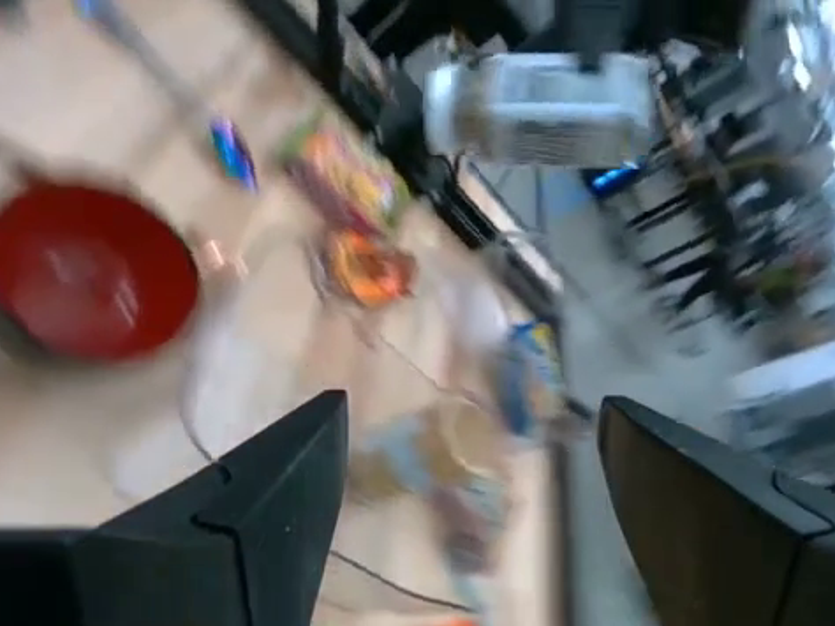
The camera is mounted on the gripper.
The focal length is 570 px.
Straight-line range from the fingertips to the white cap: 23.4 centimeters.
